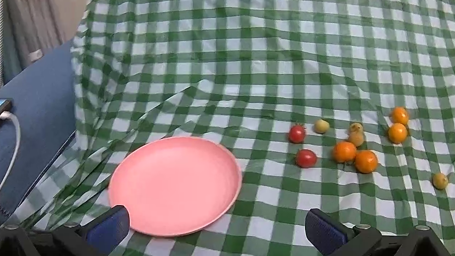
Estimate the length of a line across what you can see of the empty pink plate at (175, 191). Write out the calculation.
Real size ≈ 20.2 cm
Edge pixels: (108, 197), (242, 175)
Apparent size = √((242 − 108)² + (197 − 175)²) = 136 px
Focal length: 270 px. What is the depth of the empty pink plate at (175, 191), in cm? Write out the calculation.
Distance from the camera = focal length × real size / apparent size = 270 × 20.2 / 136 = 40.1 cm
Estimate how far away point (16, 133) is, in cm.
34.7
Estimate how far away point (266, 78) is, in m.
0.604
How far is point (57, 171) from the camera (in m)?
0.399
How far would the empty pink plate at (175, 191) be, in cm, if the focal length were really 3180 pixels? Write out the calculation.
Distance from the camera = focal length × real size / apparent size = 3180 × 20.2 / 136 = 472.3 cm
